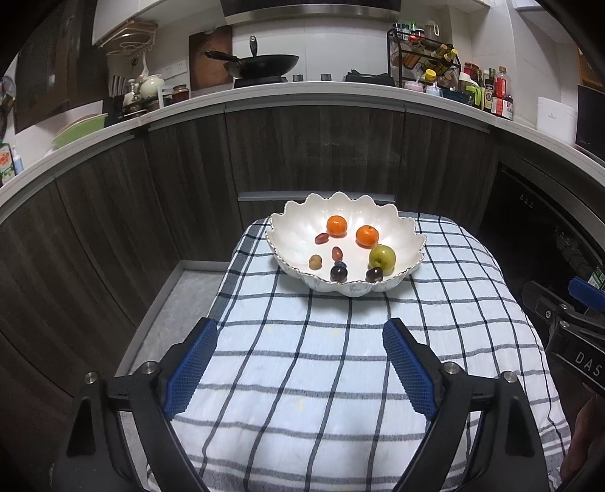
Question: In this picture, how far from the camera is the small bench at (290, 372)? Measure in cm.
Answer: It's about 26.5 cm away.

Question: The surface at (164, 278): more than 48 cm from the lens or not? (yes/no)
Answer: yes

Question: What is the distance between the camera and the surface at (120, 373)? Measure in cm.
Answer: 60.3 cm, roughly.

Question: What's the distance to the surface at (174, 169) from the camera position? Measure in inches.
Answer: 30.7 in.

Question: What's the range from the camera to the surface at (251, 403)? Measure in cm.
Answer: Roughly 23.1 cm.

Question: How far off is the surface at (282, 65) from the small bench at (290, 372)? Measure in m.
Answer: Just about 1.022 m.

